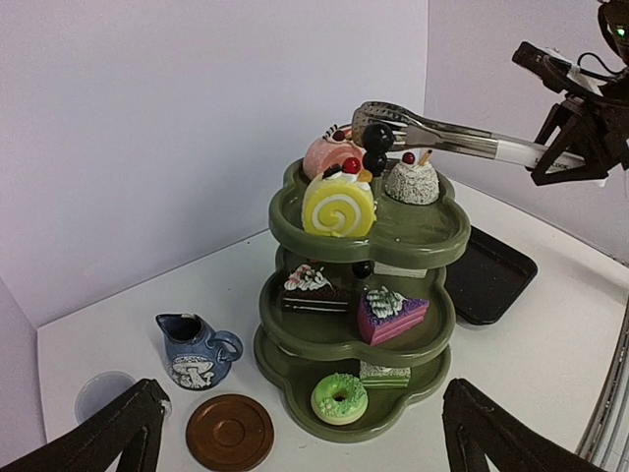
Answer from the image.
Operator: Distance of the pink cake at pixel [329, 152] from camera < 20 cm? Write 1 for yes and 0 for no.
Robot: 0
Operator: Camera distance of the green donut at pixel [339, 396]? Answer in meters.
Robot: About 0.376 m
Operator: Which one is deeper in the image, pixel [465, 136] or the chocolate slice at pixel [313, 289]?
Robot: The chocolate slice at pixel [313, 289]
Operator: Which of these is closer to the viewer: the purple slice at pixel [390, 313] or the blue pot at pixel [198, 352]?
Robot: The purple slice
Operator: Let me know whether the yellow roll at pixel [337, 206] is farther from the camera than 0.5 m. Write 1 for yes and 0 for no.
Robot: 0
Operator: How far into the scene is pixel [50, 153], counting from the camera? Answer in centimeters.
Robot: About 41.7 cm
